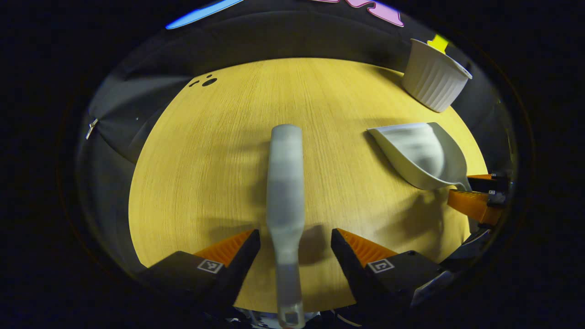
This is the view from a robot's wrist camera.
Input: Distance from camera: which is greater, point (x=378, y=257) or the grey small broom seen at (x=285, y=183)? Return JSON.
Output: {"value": "grey small broom seen at (x=285, y=183)"}
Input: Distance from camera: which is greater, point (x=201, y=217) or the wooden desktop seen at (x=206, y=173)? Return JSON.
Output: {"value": "wooden desktop seen at (x=206, y=173)"}
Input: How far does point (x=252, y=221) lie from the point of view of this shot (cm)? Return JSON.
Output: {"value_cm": 17.1}
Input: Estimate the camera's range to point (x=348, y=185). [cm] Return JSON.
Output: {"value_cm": 19.0}
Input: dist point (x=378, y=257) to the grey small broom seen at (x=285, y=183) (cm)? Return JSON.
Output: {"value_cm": 11.2}
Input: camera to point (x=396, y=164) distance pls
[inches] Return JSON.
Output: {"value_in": 7.5}
